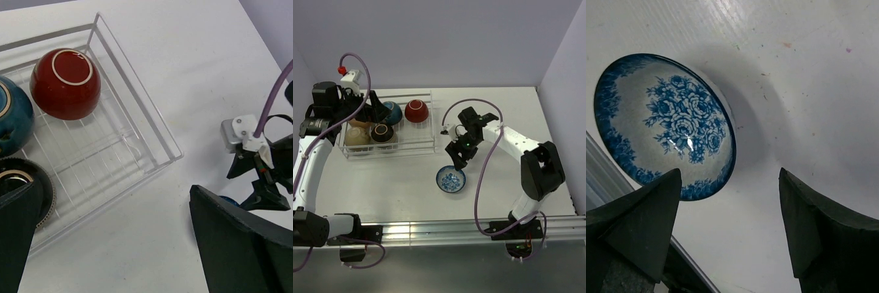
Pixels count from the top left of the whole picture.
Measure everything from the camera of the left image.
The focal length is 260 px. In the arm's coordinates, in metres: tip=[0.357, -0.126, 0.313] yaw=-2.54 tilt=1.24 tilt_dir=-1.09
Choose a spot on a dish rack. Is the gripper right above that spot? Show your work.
Dish rack: pixel (107, 147)
Where the gripper would land: (58, 226)
Error right in the image ≈ 0.074 m
Error up in the image ≈ 0.146 m
Image right, in the arm's axes = (cos(yaw), sin(yaw)) = (cos(-2.54), sin(-2.54)) = (-0.824, -0.566)
Image up, in the arm's axes = (-sin(yaw), cos(yaw)) = (0.566, -0.824)
Move = error right · image right + error up · image up = 0.074 · (-0.824, -0.566) + 0.146 · (0.566, -0.824) = (0.022, -0.162) m
Goal = tip + move = (0.357, -0.126) + (0.022, -0.162) = (0.379, -0.288) m
Distance to move = √(0.022² + (-0.162)²) = 0.163 m
Lined up (within 0.02 m)? 0.163 ≥ 0.02, so no
